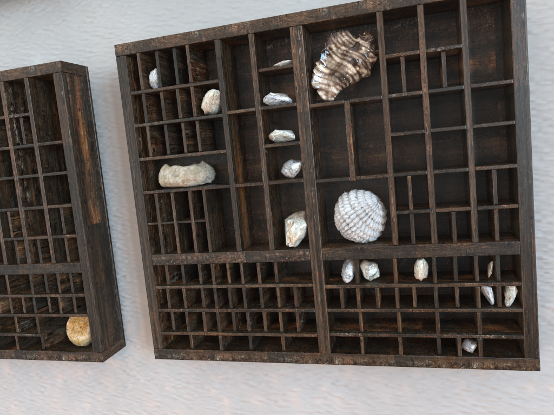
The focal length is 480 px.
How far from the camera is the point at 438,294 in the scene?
1.91ft

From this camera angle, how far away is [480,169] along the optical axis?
505 millimetres

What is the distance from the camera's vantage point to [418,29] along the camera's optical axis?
0.50 metres

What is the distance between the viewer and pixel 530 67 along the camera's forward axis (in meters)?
0.55

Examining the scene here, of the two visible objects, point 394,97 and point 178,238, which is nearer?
point 394,97

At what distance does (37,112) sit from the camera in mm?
654

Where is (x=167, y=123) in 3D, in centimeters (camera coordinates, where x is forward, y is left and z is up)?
(60, 14, 10)

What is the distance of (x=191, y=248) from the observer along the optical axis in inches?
25.2

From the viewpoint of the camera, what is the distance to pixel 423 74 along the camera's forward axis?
507 millimetres

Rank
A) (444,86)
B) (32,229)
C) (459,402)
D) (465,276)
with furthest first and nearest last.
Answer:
(32,229), (459,402), (465,276), (444,86)

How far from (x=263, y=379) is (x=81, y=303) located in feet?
0.92

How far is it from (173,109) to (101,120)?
15 centimetres

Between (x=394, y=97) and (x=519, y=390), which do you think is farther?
(x=519, y=390)

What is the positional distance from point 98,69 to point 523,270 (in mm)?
616

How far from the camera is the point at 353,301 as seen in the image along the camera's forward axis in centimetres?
59

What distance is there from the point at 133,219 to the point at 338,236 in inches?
12.0

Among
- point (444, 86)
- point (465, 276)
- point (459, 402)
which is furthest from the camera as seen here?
point (459, 402)

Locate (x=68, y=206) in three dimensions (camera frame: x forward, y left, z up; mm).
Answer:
(650, 282, -3)

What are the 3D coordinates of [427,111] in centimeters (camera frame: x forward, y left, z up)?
(51, -16, 10)

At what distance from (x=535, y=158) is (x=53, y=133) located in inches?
24.8

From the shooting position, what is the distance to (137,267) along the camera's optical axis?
709 millimetres

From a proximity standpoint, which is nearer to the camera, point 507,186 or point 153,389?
point 507,186

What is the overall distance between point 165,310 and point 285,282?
0.55ft
